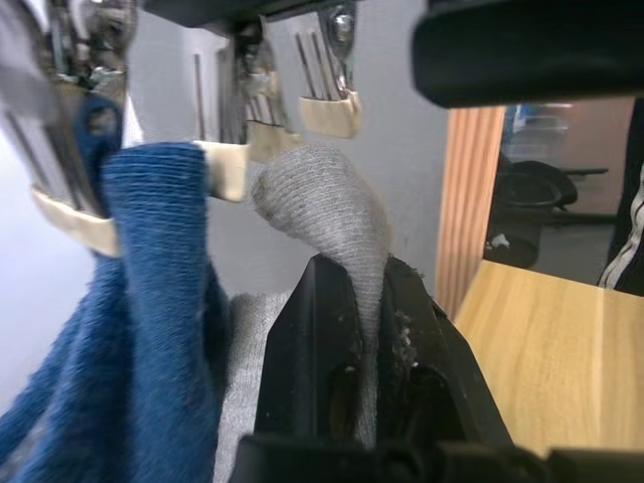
the spot at 85,362 camera distance: 7.8 cm
the grey sock at 338,212 depth (from camera): 8.3 cm
the spot at 637,421 distance from lens: 26.4 cm
